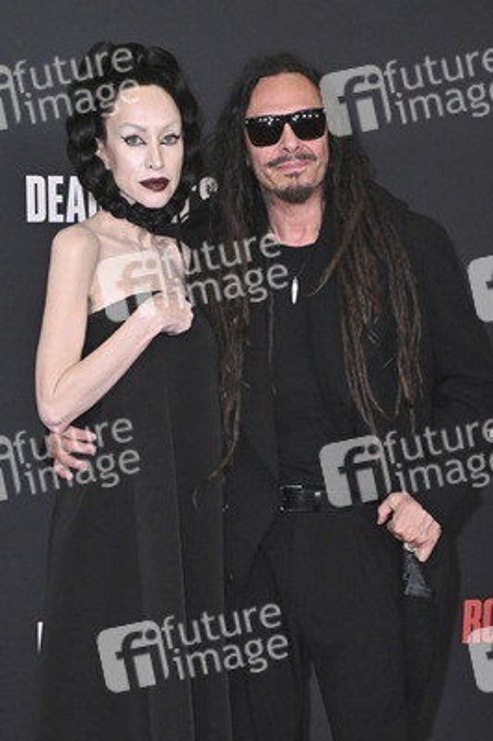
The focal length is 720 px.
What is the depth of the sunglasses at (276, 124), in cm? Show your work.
Endpoints: (246, 134), (326, 122)
Physical size ≈ 14.9 cm
Size in pixels = √((326 − 246)² + (134 − 122)²) = 81 px
Depth = focal length × physical size / size in pixels = 720 × 14.9 / 81 = 132.4 cm
